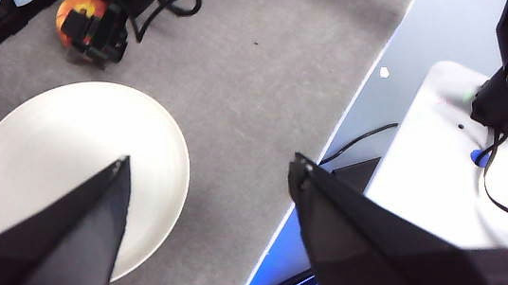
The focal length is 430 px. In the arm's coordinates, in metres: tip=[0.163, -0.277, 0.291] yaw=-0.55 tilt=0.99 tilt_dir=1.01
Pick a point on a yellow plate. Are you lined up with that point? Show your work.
Yellow plate: pixel (77, 171)
Where the gripper would land if it went straight down: below the image
Gap right in the image ≈ -0.130 m
Gap up in the image ≈ 0.123 m
Image right, in the arm's axes = (cos(yaw), sin(yaw)) = (cos(-0.55), sin(-0.55)) = (0.853, -0.523)
Image up, in the arm's axes = (-sin(yaw), cos(yaw)) = (0.523, 0.853)
Move = gap right · image right + gap up · image up = -0.130 · (0.853, -0.523) + 0.123 · (0.523, 0.853) = (-0.047, 0.173) m
New position = tip + move = (0.163, -0.277) + (-0.047, 0.173) = (0.116, -0.104) m
Length of the move = √((-0.047)² + 0.173²) = 0.179 m
Lined up (within 0.02 m)? 0.179 ≥ 0.02, so no
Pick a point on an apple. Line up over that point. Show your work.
Apple: pixel (79, 8)
Where the gripper would land if it went straight down: below the image
Gap right in the image ≈ -0.138 m
Gap up in the image ≈ 0.274 m
Image right, in the arm's axes = (cos(yaw), sin(yaw)) = (cos(-0.55), sin(-0.55)) = (0.853, -0.523)
Image up, in the arm's axes = (-sin(yaw), cos(yaw)) = (0.523, 0.853)
Move = gap right · image right + gap up · image up = -0.138 · (0.853, -0.523) + 0.274 · (0.523, 0.853) = (0.026, 0.306) m
New position = tip + move = (0.163, -0.277) + (0.026, 0.306) = (0.189, 0.029) m
Length of the move = √(0.026² + 0.306²) = 0.307 m
Lined up before the move (within 0.02 m)? 0.307 ≥ 0.02, so no
